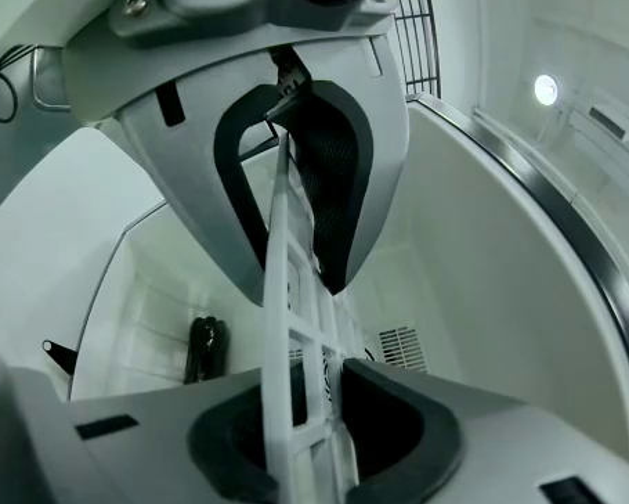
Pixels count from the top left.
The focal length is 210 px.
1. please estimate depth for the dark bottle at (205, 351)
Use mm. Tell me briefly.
The dark bottle at (205, 351) sits about 290 mm away.
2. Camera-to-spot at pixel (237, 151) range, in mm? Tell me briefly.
Approximately 76 mm.
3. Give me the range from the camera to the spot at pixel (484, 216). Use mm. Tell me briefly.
Somewhere near 106 mm.
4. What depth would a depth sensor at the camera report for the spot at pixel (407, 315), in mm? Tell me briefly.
I'd say 258 mm.
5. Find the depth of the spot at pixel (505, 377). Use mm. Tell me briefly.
The spot at pixel (505, 377) sits about 101 mm away.
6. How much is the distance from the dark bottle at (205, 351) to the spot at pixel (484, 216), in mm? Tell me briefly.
Straight line: 378 mm.
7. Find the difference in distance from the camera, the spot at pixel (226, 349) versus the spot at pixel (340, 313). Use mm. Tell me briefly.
It's 210 mm deeper.
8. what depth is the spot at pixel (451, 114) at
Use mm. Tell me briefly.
Close to 131 mm.
